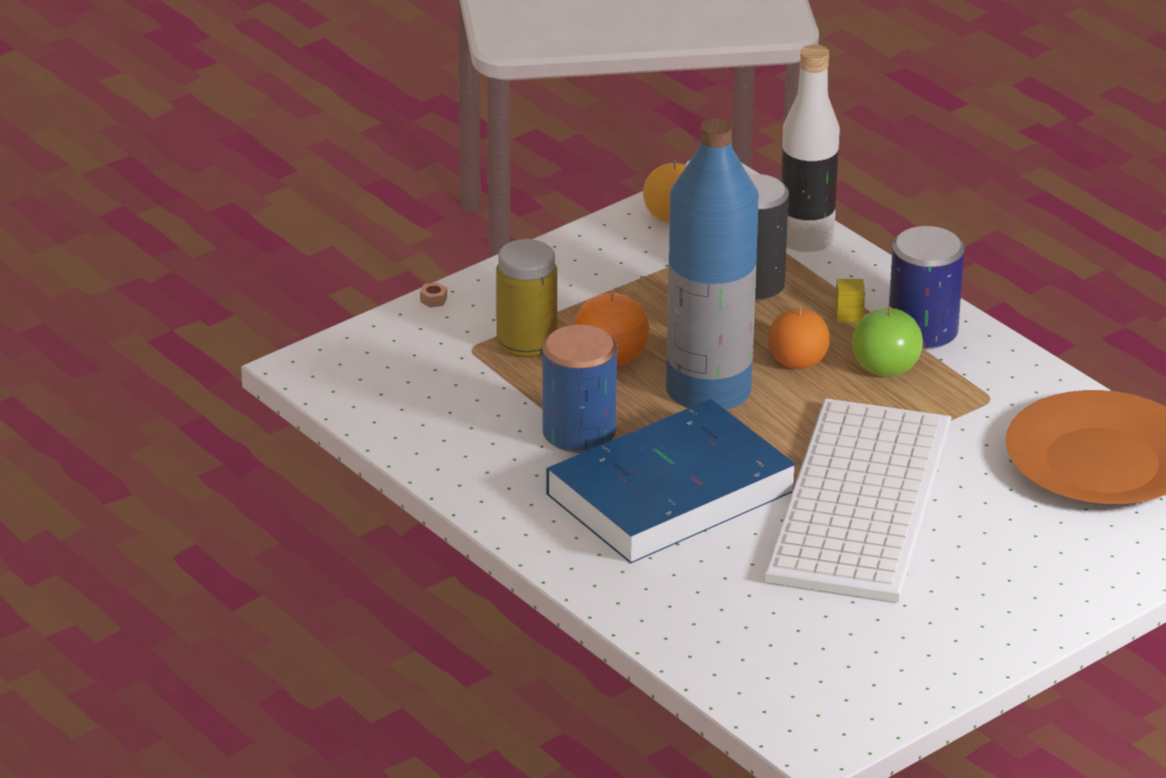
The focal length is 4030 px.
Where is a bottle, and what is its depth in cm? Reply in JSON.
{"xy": [811, 157], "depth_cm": 427.4}
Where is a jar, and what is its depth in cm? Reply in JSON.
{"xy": [526, 297], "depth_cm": 412.3}
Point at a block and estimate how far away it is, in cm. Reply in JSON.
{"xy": [850, 300], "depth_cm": 421.4}
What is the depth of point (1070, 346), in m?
5.328
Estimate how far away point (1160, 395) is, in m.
5.235
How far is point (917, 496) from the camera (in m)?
3.953
